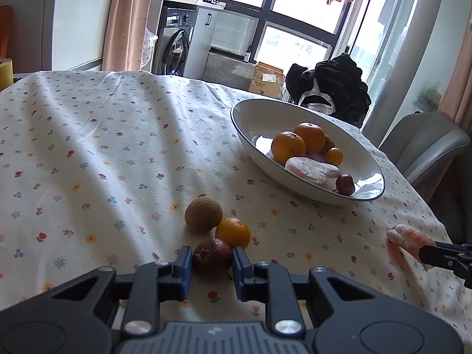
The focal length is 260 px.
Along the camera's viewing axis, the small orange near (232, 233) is 173 mm out.
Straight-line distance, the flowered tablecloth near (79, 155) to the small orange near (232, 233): 149 mm.
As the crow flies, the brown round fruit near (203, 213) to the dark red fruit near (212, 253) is 36 mm.
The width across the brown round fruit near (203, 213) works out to 29 mm.
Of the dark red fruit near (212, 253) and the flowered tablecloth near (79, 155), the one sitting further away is the flowered tablecloth.
